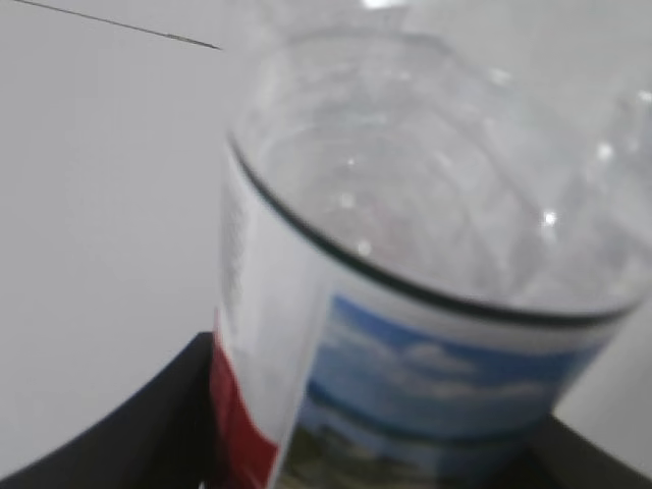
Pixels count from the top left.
[INFO] lens-to-surface at <201, 379> distance: 9.3 cm
[INFO] line length the surface at <201, 379> to the surface at <593, 428>: 21.5 cm
[INFO] the surface at <159, 409> distance to camera: 8.0 cm
[INFO] the surface at <642, 464> depth estimate: 20.5 cm
